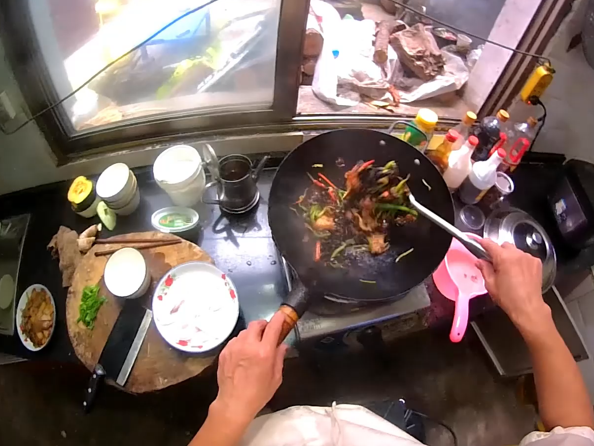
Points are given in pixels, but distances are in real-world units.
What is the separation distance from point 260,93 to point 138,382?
73.7 cm

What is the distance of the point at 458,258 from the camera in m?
0.76

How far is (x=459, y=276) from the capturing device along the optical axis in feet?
2.24

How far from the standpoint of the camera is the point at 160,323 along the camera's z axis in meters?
0.53

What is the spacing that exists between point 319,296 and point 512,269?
0.34 m

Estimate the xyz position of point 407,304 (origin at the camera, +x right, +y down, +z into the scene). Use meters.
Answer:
(0.218, 0.165, 0.563)

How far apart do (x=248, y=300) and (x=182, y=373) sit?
0.749 ft

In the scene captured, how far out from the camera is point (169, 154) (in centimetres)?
69.7

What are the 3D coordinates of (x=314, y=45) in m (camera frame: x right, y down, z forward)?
(0.036, -0.559, 0.841)

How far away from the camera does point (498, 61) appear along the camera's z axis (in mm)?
719

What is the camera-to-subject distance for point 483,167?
0.72m

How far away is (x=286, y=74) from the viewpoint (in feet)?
2.21

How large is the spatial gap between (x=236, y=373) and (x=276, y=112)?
63.4cm

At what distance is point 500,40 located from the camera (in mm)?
665

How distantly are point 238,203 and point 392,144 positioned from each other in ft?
1.31

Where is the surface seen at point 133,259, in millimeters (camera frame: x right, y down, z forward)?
(-336, 72, 551)

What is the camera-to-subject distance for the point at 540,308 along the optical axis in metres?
0.28
